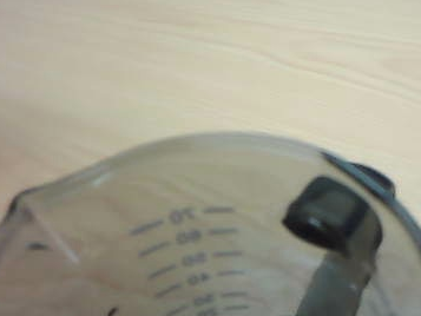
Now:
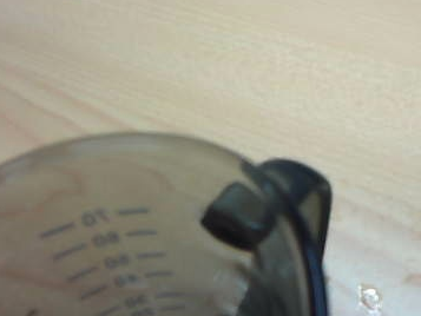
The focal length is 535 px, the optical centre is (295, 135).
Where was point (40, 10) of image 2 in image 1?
[104, 107]
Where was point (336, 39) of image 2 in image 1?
[323, 130]
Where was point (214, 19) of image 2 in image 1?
[234, 114]
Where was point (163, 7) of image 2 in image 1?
[196, 105]
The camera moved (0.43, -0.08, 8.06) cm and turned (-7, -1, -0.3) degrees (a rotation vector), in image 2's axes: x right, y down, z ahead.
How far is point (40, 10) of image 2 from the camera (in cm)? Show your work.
In image 1: (104, 107)
Lens distortion: small
Without the rotation = (104, 107) rotated by (7, 1, 0.3) degrees = (112, 40)
Parallax in x = 112 - 40 = 72 px
Pixels from centre = 112 - 295 = -183 px
Depth = (focal length · move right - pixels from centre · move ahead) / parallax = (535 · 0.43 - (-183) · 8.06) / 72 = (230.05 - (-1474.98)) / 72 = 1705.03 / 72 = 23.7 cm
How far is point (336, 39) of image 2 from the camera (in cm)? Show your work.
In image 1: (323, 130)
Lens distortion: small
Without the rotation = (323, 130) rotated by (7, 1, 0.3) degrees = (333, 64)
Parallax in y = 64 - 39 = 25 px
Pixels from centre = 64 - 135 = -71 px
Depth = (focal length · move down - pixels from centre · move ahead) / parallax = (535 · (-0.08) - (-71) · 8.06) / 25 = (-42.8 - (-572.26)) / 25 = 529.46 / 25 = 21.2 cm
